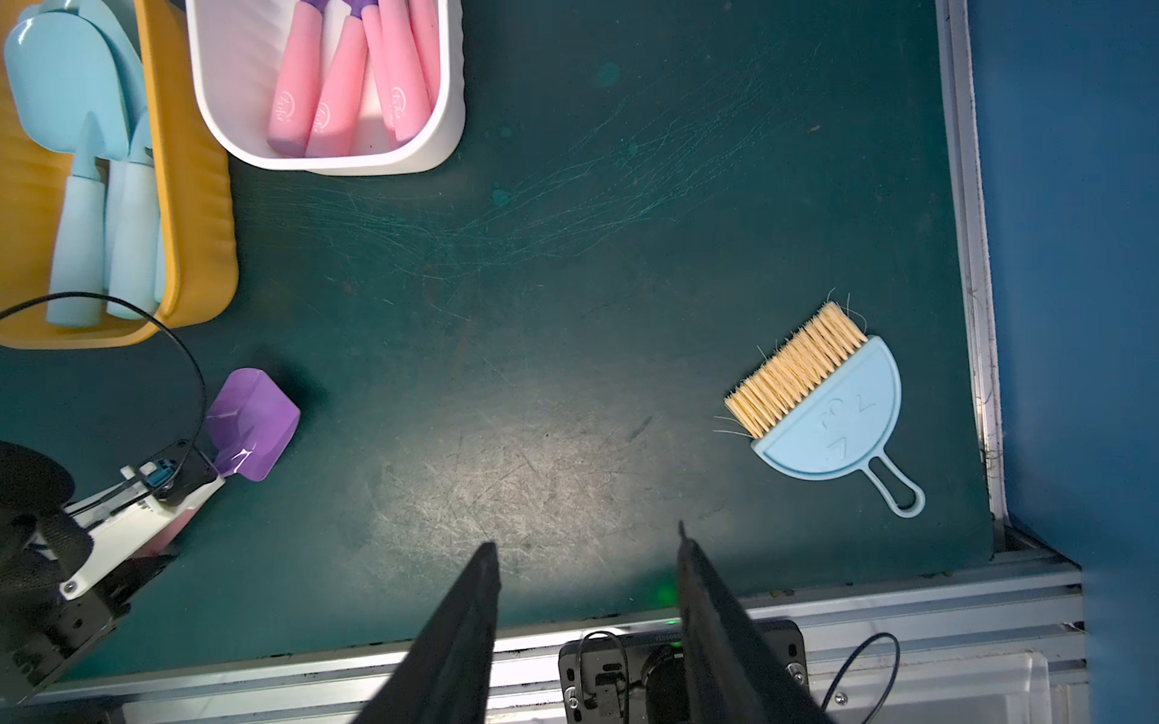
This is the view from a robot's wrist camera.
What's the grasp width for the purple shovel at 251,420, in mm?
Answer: 68 millimetres
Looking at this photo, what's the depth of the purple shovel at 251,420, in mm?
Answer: 318 millimetres
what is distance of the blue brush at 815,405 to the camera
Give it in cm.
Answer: 31.3 centimetres
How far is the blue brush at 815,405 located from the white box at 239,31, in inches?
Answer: 19.1 inches
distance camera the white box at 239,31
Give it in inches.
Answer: 11.0 inches
